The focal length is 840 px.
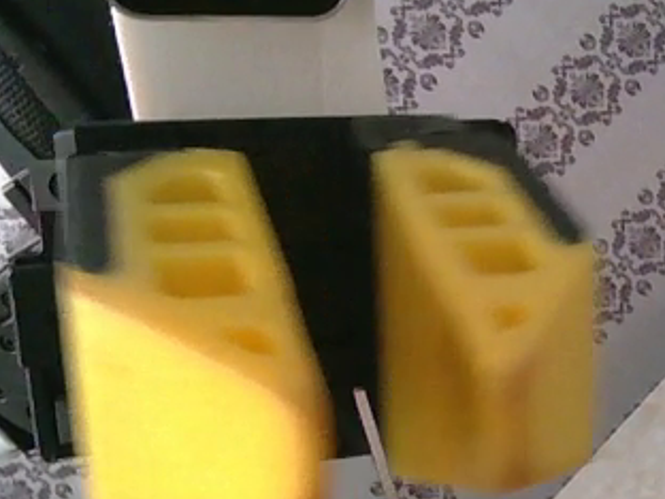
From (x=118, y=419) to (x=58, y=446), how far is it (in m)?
0.08

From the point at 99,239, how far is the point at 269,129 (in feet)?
0.17

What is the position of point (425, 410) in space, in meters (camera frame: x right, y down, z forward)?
(0.014, 0.025, 0.127)

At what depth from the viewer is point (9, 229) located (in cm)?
71.3

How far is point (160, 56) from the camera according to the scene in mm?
163

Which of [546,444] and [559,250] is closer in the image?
[546,444]

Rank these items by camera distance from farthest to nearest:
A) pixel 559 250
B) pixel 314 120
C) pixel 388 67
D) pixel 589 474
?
1. pixel 388 67
2. pixel 589 474
3. pixel 314 120
4. pixel 559 250

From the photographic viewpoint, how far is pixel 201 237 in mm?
115

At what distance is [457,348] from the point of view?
0.10 metres

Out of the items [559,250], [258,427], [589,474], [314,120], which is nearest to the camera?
[258,427]

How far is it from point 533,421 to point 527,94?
2.171ft

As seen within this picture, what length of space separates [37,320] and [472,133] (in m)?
0.09

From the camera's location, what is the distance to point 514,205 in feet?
0.41

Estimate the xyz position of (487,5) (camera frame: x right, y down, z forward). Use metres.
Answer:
(0.132, -0.207, 0.710)

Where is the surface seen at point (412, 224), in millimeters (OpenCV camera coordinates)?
(12, -4, 123)

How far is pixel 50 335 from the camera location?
0.532ft

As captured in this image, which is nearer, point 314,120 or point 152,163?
point 152,163

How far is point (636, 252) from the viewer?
2.406 feet

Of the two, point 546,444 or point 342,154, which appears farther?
point 342,154

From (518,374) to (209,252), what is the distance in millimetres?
42

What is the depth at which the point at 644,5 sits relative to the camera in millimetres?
711

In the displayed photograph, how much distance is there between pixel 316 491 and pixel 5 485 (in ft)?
2.41

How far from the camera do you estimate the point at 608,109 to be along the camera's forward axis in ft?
2.36
